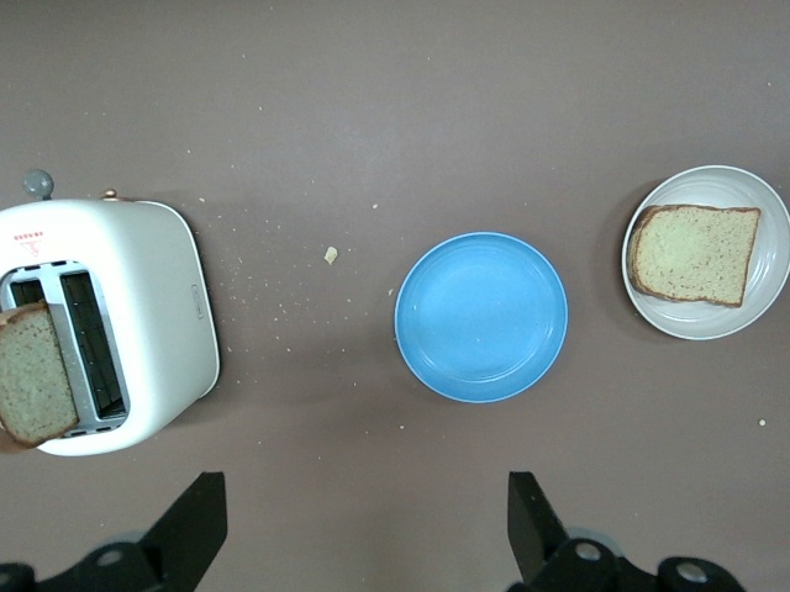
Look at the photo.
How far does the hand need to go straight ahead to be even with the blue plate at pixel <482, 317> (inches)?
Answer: About 15.9in.
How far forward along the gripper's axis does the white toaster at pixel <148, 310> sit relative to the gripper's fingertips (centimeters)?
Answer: About 25.6cm.
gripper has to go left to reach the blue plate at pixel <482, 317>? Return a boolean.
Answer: False
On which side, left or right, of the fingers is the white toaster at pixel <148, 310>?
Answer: Left.
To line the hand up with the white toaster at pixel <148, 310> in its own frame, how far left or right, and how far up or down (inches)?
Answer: Left: 8.2in, up: 1.3in.
